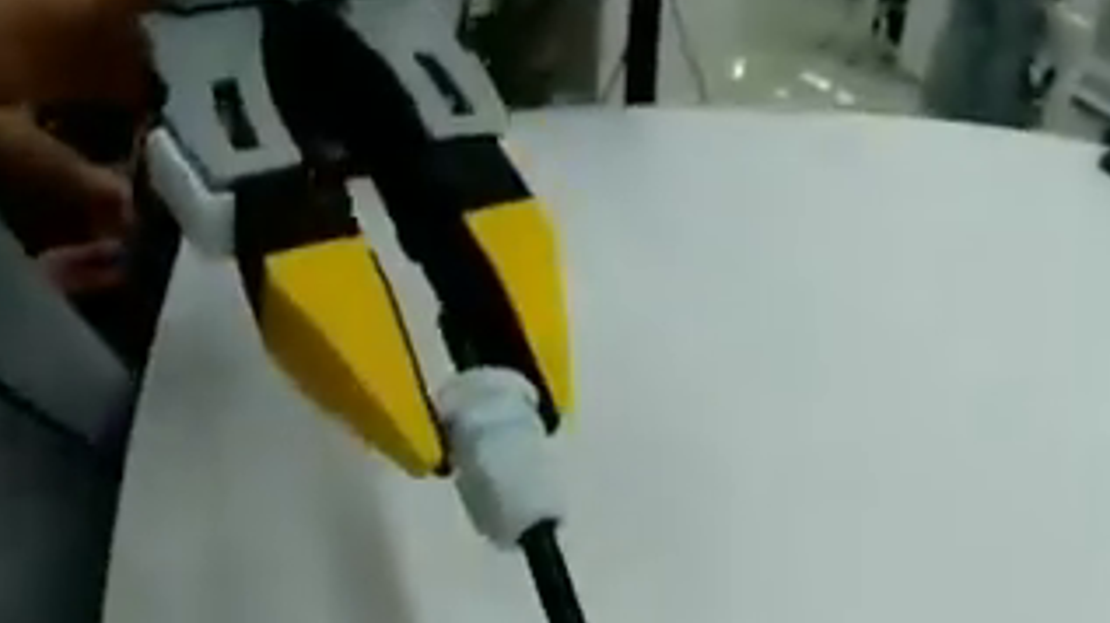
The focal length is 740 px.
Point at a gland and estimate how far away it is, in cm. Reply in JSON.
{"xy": [495, 456], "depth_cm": 12.8}
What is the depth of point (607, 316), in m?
0.359
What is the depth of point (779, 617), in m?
0.235
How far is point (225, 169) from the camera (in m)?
0.135
